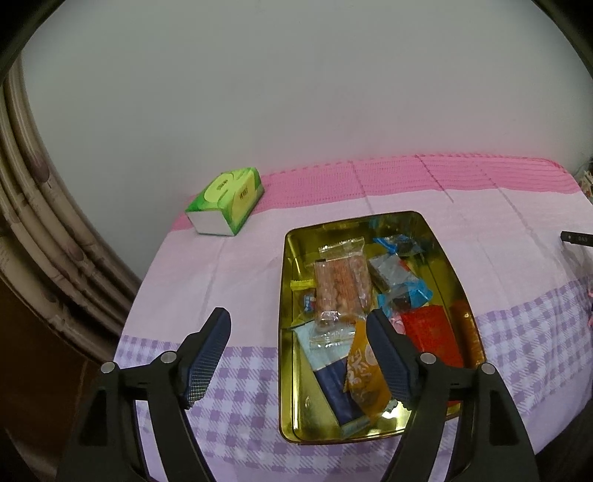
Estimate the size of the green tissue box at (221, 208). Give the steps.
True span ≈ 16.6 cm
Edge pixels: (199, 234), (257, 169)
Apparent span = √((257 - 199)² + (234 - 169)²) = 87 px
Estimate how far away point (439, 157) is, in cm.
42.0
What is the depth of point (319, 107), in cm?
39.6
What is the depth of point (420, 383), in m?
0.062
